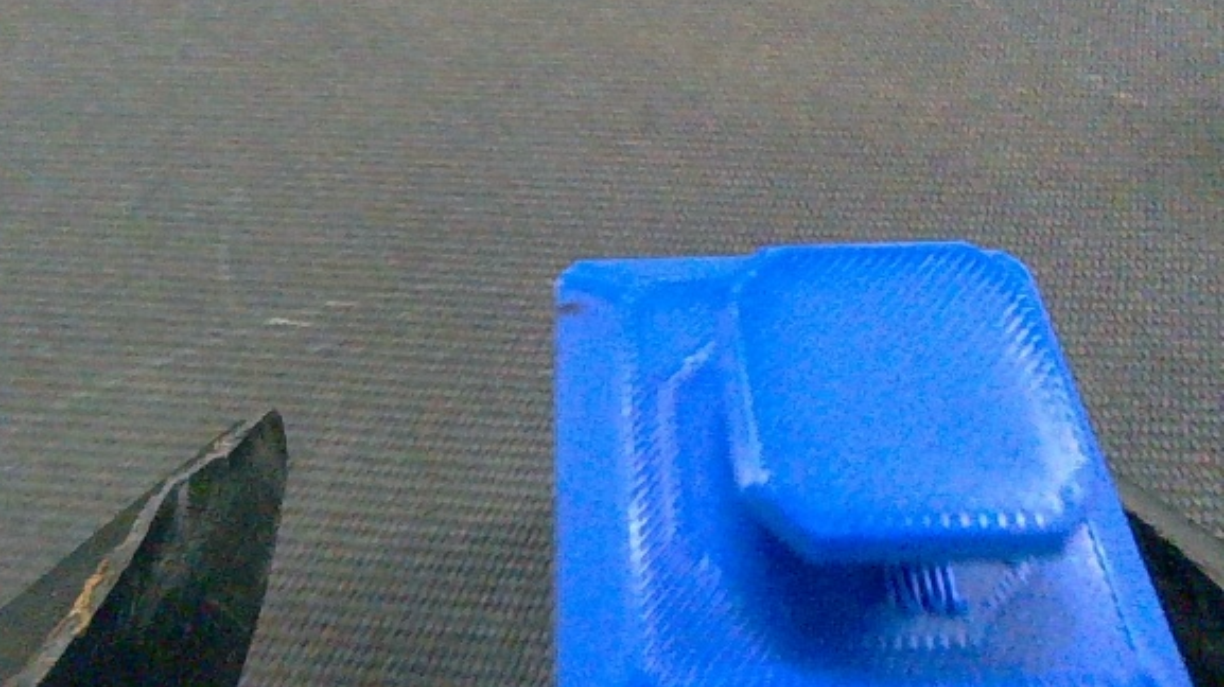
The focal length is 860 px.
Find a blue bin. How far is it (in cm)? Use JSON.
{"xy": [845, 533], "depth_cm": 5.4}
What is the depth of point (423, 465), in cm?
14.5
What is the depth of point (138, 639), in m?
0.07
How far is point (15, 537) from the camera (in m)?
0.14
